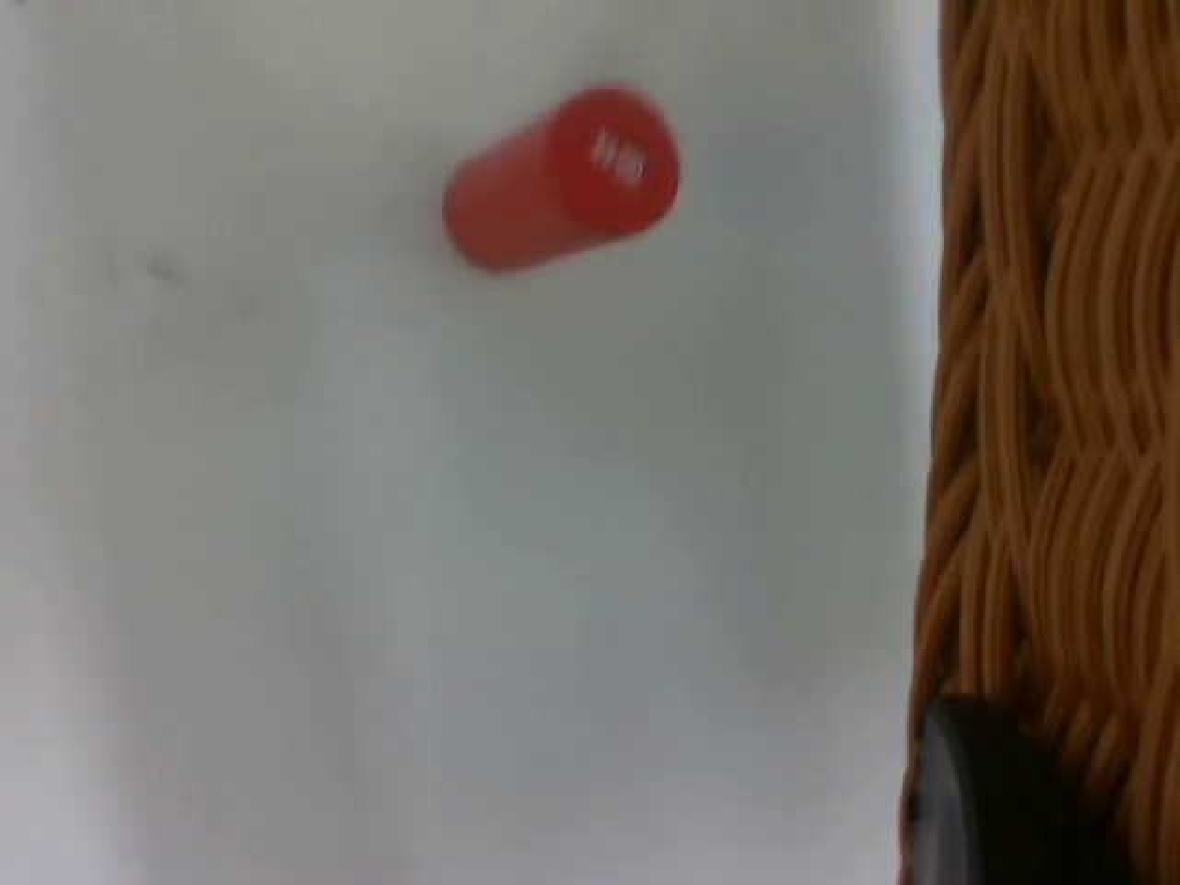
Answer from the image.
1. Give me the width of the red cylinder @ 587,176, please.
2.6 cm
